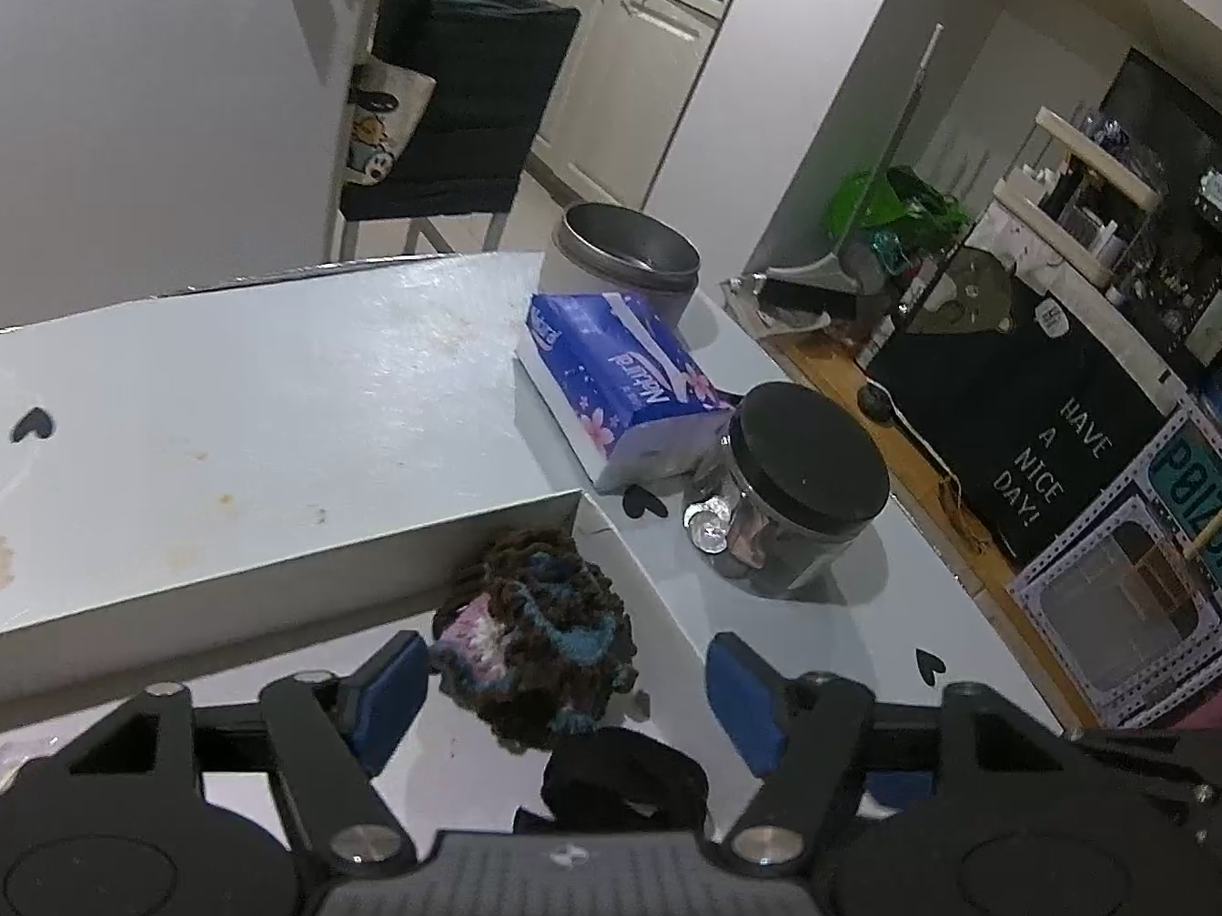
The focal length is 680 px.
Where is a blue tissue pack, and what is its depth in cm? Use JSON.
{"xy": [616, 377], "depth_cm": 36.7}
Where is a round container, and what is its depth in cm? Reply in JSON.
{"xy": [793, 478], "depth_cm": 32.7}
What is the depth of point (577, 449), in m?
0.389
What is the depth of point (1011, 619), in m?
1.214
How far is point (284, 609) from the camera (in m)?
0.261
